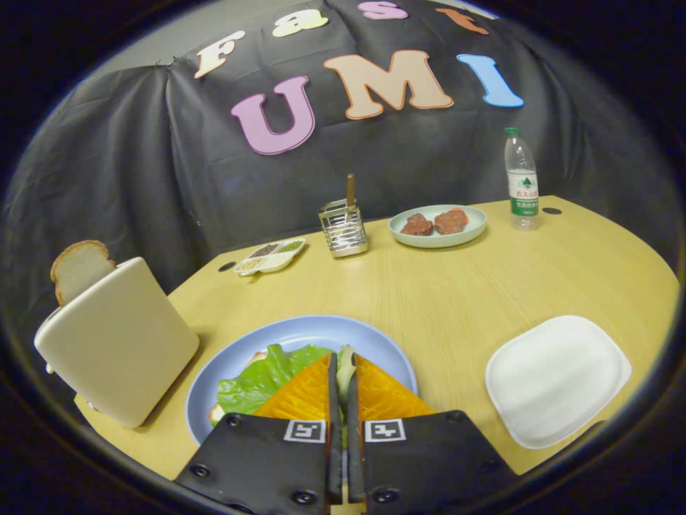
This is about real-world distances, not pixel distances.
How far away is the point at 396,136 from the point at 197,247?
0.915m

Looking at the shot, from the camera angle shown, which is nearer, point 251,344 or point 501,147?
point 251,344

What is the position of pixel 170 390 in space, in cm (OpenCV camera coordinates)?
(-23.0, 19.7, 19.3)

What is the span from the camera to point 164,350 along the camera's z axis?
206 mm

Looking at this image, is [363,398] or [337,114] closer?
[363,398]

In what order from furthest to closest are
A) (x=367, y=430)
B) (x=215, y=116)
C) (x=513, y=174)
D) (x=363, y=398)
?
(x=215, y=116), (x=513, y=174), (x=363, y=398), (x=367, y=430)

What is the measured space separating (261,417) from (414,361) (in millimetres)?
164

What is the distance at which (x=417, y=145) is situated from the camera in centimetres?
64.4

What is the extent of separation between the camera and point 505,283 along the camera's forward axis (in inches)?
9.91

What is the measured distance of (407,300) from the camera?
28.3 centimetres

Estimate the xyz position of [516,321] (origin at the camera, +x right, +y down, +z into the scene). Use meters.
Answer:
(0.181, 0.074, 0.187)

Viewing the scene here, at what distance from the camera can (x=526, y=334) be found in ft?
0.514

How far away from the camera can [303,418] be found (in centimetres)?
7.3

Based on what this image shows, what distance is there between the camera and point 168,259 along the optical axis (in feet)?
2.427

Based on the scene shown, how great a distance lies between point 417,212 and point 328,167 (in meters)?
0.365

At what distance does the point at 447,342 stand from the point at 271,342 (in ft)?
0.628

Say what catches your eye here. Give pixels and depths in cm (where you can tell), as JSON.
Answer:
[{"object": "blue plate", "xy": [311, 332], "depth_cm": 24.7}, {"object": "small divided dish", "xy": [271, 257], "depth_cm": 54.6}, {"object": "wooden table", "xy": [454, 285], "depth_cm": 28.4}, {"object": "wire holder", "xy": [344, 229]}, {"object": "water bottle", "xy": [521, 178]}, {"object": "cream toaster", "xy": [119, 344]}]

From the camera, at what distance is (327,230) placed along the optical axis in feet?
1.529
